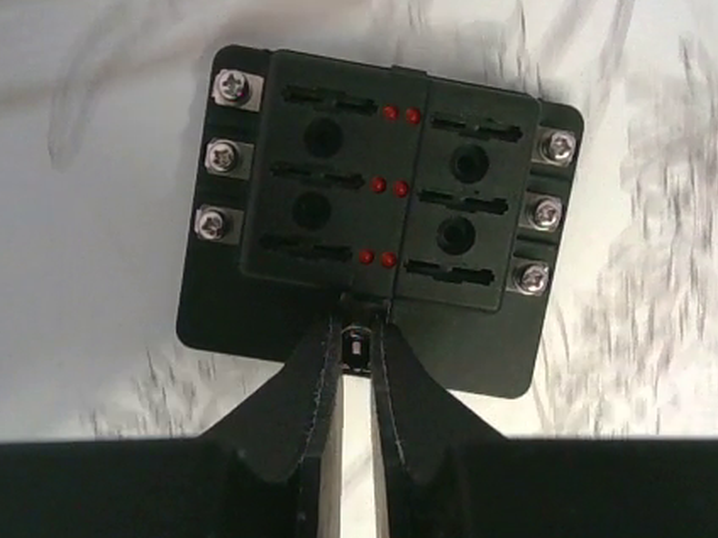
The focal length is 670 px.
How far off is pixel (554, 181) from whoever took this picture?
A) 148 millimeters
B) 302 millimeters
A

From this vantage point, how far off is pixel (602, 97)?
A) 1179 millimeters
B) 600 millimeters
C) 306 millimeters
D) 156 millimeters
D

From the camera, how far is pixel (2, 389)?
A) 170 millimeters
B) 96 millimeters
A

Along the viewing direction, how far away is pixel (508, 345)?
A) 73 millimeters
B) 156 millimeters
B

